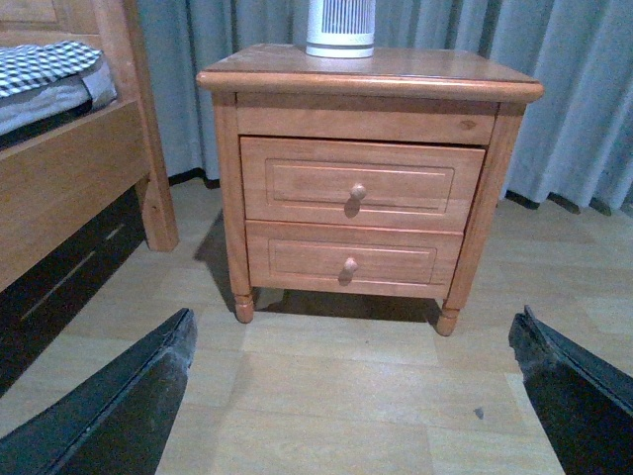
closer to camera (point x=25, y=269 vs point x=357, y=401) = point x=25, y=269
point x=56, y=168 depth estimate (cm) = 59
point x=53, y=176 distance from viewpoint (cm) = 59
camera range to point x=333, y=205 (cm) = 63
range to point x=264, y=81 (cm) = 53
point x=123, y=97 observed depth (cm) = 78
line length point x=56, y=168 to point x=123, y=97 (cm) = 26
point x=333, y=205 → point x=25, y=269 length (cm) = 45
